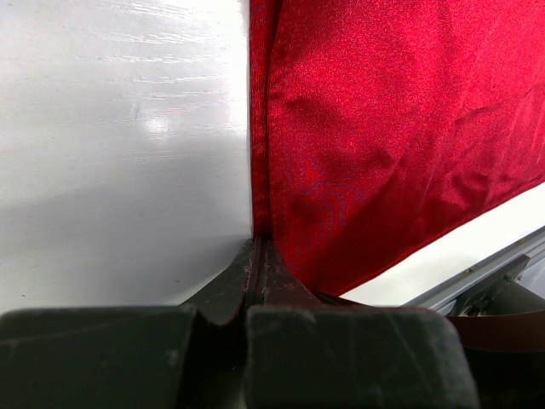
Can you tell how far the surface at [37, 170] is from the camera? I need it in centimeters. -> 8.7 centimeters.
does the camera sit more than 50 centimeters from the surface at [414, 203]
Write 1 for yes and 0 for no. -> 0
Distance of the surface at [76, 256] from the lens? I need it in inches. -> Looks like 4.1 inches.
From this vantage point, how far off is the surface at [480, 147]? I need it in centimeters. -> Roughly 22.5 centimeters from the viewpoint.
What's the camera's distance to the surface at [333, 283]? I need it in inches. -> It's 8.0 inches away.
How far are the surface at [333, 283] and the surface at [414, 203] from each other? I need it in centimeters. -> Roughly 7.3 centimeters in a straight line.
